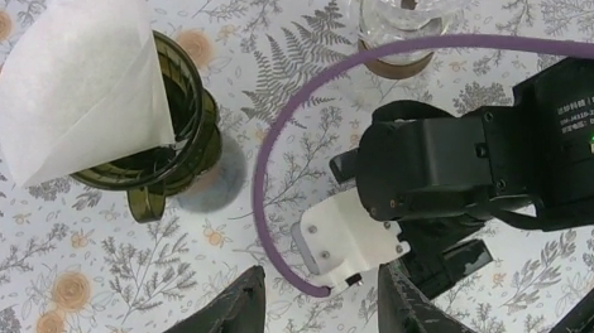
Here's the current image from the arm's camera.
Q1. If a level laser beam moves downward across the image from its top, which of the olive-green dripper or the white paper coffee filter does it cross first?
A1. the white paper coffee filter

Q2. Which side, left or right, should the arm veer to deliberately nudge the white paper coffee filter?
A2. left

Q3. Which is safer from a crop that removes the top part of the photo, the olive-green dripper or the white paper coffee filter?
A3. the olive-green dripper

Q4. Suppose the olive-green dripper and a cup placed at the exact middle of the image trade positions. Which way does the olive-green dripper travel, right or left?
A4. right

